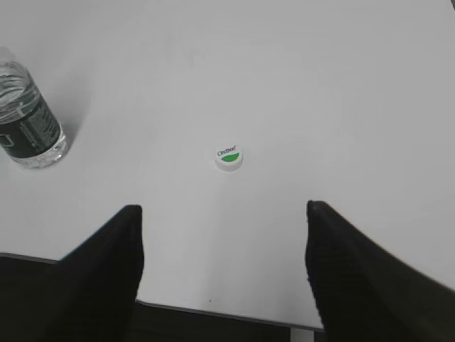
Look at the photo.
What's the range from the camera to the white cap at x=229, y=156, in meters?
0.378

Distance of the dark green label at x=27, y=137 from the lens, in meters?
0.328

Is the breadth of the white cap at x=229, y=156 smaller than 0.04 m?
Yes

